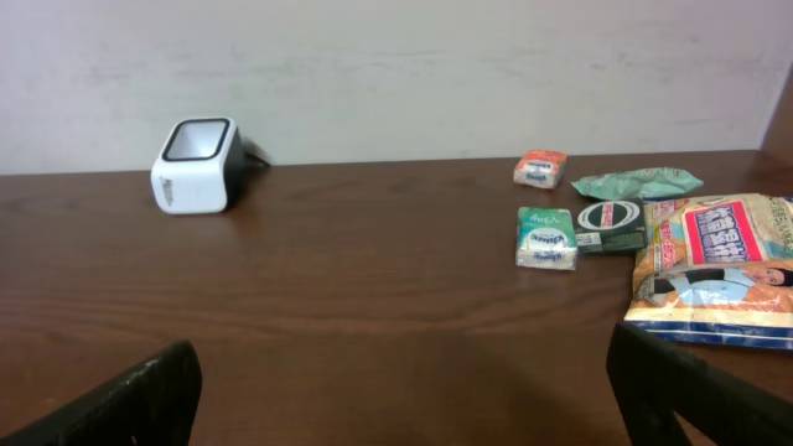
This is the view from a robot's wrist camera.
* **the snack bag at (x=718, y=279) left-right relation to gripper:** right
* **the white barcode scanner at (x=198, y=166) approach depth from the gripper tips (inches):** 15.0
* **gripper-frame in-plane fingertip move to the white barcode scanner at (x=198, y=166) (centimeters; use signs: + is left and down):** [23.0, 6.5]
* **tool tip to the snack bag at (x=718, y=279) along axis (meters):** 0.180
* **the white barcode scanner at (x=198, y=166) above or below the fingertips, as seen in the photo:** above
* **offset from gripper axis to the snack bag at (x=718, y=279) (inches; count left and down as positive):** [-9.4, 3.6]
